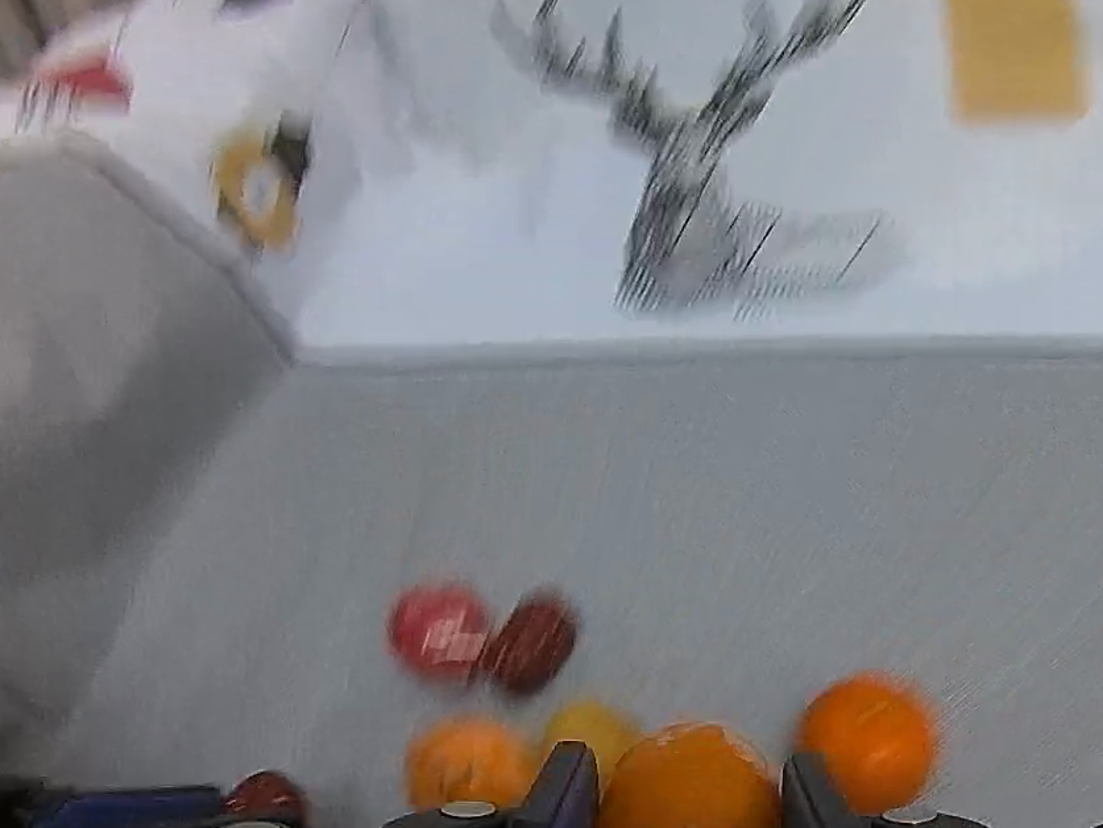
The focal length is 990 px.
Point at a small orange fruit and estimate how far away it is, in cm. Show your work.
Pixel: (871, 729)
Opposite edges: (828, 688), (922, 789)
Size in pixels = sqrt((922 - 828)**2 + (789 - 688)**2) = 138 px
True size ~ 3.5 cm
Depth = focal length * true size / size in pixels = 990 * 3.5 / 138 = 25.1 cm
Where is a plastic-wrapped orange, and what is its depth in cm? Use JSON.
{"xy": [688, 812], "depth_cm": 13.5}
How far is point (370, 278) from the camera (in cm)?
45.2
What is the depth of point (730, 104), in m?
0.430
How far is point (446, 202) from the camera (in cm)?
47.7
